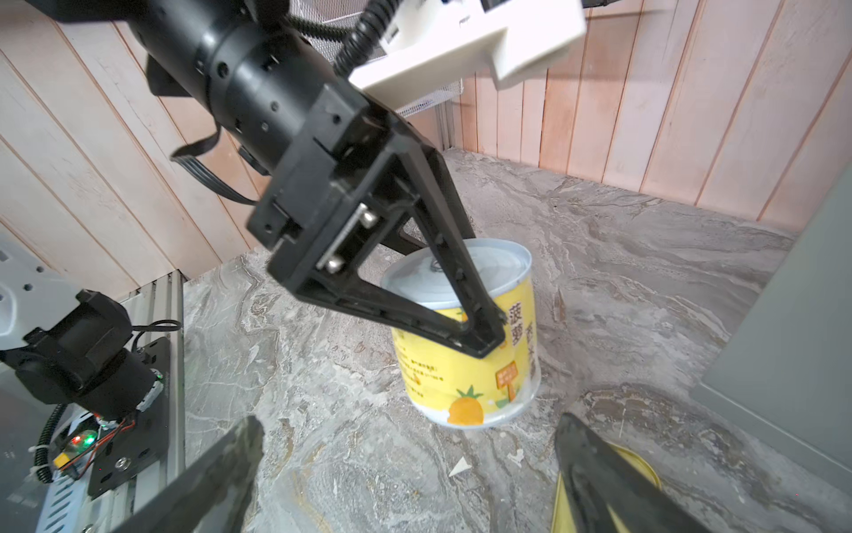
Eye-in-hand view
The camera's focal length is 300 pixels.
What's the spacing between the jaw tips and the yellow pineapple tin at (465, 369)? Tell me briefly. My estimate: 44 millimetres.
